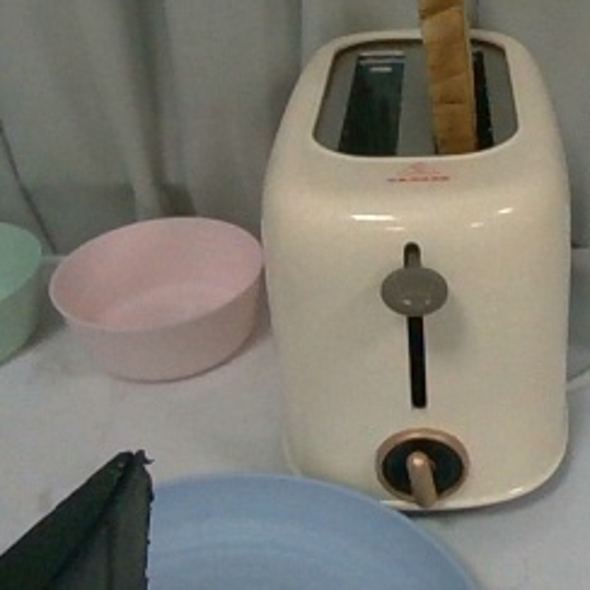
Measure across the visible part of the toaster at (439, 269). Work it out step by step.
Actual size ≈ 12.2 cm
Edge pixels: (267, 269), (569, 269)
Size in the image = 569 - 267 = 302 px
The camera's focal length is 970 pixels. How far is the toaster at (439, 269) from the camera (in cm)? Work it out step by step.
Depth = focal length * actual size / size in the image = 970 * 12.2 / 302 = 39.2 cm
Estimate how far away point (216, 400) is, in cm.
51.6
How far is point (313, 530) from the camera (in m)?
0.420
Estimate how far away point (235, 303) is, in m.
0.520
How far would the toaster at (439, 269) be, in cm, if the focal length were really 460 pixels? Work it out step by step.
Depth = focal length * actual size / size in the image = 460 * 12.2 / 302 = 18.6 cm
